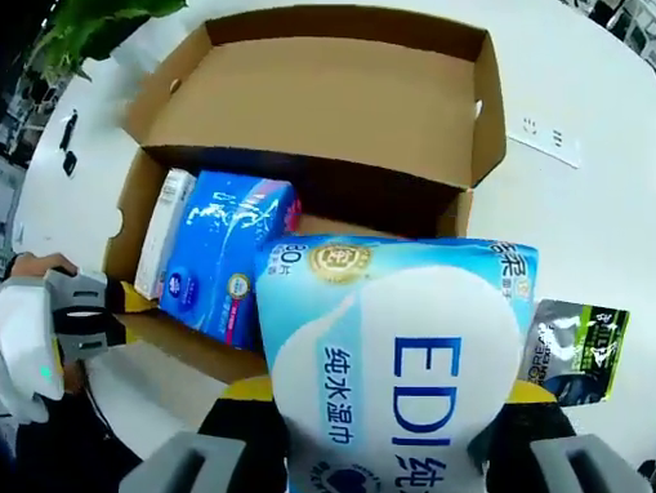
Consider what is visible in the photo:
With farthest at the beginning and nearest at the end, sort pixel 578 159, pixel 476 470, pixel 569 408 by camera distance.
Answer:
pixel 578 159 → pixel 569 408 → pixel 476 470

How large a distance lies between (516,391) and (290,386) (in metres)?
0.080

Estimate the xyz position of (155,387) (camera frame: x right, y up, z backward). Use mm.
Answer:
(-220, -164, -250)

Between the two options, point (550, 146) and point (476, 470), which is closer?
point (476, 470)

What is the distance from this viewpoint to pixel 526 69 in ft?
0.801

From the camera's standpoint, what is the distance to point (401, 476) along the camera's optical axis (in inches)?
2.36

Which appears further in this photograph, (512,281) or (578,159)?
(578,159)

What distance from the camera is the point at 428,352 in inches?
2.39

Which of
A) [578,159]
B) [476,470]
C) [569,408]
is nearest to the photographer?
[476,470]

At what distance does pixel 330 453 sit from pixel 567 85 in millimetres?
489

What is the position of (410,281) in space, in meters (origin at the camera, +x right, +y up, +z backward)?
(0.020, -0.009, -0.064)

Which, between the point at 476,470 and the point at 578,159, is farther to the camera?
the point at 578,159

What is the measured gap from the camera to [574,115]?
0.219 m

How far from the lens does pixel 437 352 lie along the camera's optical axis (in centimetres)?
6.0

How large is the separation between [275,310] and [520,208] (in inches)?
9.88

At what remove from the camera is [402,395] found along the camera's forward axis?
6.2 cm

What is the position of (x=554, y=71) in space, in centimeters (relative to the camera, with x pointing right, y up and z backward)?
(32.3, 27.7, -23.6)

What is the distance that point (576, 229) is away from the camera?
0.649ft

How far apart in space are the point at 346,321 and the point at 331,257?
0.057 ft

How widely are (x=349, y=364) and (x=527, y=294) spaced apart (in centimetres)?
5.2

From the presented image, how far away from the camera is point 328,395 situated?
0.222ft

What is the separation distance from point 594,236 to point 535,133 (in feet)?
0.455

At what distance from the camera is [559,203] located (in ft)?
0.678
